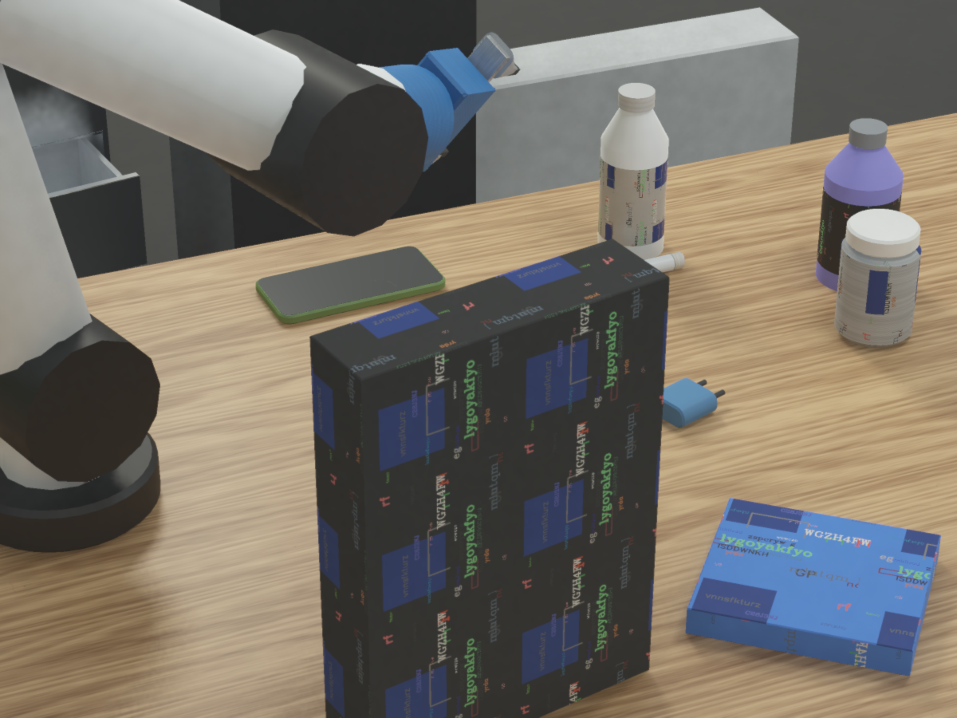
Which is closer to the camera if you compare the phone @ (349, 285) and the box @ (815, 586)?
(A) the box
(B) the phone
A
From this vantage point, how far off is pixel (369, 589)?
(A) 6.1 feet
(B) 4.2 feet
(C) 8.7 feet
B
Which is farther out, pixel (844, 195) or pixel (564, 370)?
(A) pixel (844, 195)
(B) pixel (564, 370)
A
